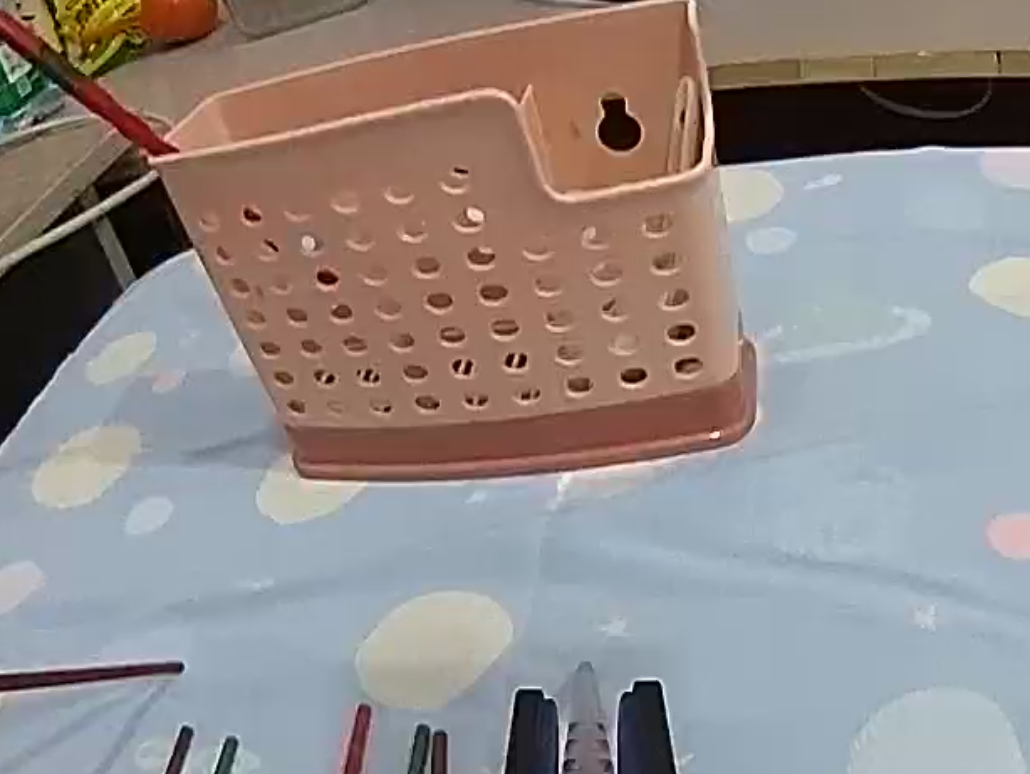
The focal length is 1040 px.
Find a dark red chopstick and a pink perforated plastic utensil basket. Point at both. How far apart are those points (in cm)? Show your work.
Dark red chopstick: pixel (353, 759), depth ≈ 30.0 cm
Pink perforated plastic utensil basket: pixel (465, 251), depth ≈ 32.6 cm
Difference in the image plane ≈ 16.0 cm
Depth difference = 32.6 − 30.0 = 2.6 cm
Straight-line distance = √(difference in the image plane² + depth difference²) = √(16.0² + 2.6²) = 16.2 cm
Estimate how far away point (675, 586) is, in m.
0.32
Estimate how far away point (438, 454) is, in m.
0.39
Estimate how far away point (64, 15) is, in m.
0.89
